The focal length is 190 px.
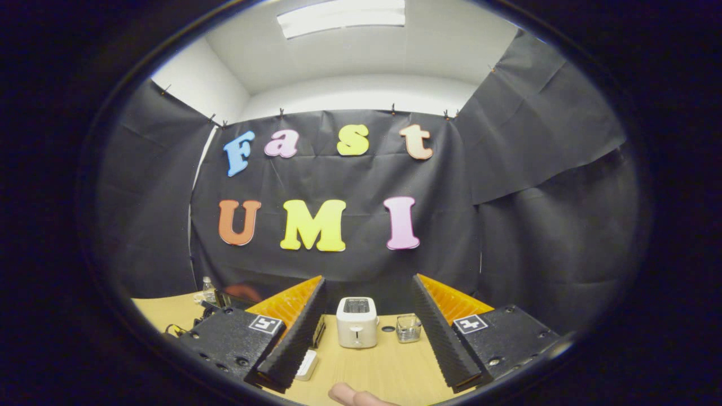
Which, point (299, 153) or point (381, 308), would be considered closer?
point (381, 308)

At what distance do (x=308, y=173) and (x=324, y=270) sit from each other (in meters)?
0.616

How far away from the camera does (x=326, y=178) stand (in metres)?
0.992

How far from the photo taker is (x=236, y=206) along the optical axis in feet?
2.917

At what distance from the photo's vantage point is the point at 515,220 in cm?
56.1

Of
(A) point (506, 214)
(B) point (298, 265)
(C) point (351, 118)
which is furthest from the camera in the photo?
(C) point (351, 118)

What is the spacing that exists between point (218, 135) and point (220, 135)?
0.015m

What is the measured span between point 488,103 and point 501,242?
2.693ft

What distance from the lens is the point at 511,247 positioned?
22.26 inches

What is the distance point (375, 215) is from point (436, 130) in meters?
0.782

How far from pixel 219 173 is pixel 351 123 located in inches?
37.92

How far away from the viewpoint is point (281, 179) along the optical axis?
99.2 cm

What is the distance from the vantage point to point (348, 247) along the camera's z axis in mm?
883

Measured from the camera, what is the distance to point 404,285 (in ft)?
2.676

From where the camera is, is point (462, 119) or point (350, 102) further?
point (350, 102)

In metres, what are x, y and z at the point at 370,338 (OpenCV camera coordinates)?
(0.024, 0.466, 0.420)

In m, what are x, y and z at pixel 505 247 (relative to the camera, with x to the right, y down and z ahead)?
(0.645, 0.208, 0.610)

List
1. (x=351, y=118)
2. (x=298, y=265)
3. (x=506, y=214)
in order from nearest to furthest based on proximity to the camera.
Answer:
(x=506, y=214), (x=298, y=265), (x=351, y=118)

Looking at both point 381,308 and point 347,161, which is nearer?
point 381,308

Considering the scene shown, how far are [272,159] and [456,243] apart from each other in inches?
47.92

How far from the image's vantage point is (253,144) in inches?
38.90

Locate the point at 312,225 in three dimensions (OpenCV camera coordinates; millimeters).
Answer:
(-264, 113, 918)

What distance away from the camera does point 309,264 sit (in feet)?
2.828
